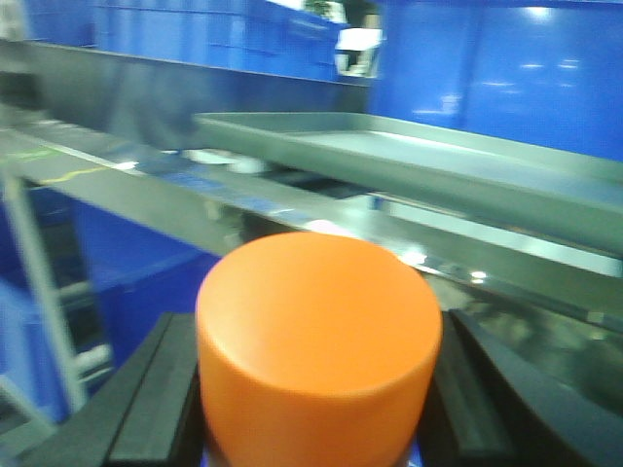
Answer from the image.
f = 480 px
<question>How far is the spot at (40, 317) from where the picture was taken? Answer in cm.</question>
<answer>Somewhere near 60.4 centimeters.</answer>
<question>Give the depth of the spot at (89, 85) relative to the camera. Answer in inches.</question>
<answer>Roughly 17.3 inches.</answer>
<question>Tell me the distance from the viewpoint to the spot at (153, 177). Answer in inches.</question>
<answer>About 11.6 inches from the camera.</answer>
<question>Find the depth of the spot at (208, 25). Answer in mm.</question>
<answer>I'd say 801 millimeters.</answer>
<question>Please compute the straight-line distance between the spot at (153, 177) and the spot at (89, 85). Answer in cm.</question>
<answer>The distance is about 20.4 centimeters.</answer>
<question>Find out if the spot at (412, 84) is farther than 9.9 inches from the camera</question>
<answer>Yes</answer>
